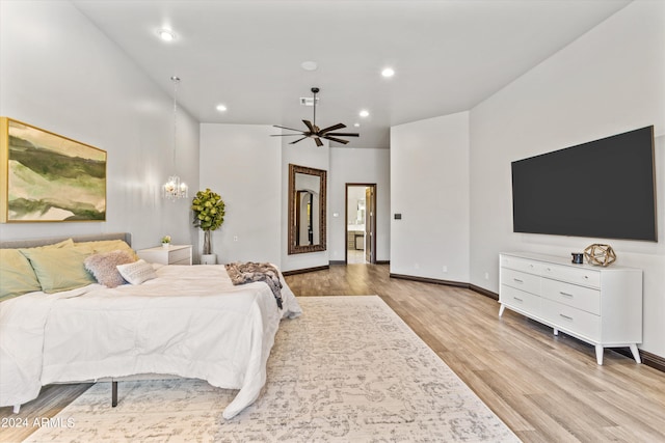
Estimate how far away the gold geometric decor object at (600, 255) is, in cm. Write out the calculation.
Endpoints: (583, 255), (616, 255)
Physical size ≈ 32.1 cm
Size in the image = 616 - 583 = 33 px
Focal length ≈ 320 px
Depth = focal length * physical size / size in the image = 320 * 32.1 / 33 = 311.3 cm
